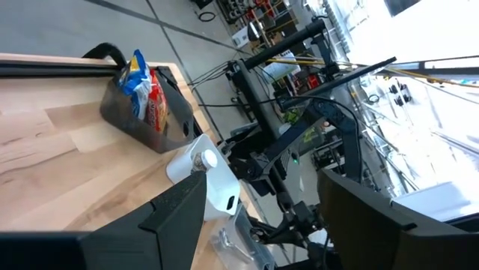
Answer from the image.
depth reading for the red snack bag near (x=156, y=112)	504 mm
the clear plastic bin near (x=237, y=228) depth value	728 mm
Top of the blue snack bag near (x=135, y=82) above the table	109 mm
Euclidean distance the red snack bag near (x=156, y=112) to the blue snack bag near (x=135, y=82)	77 mm
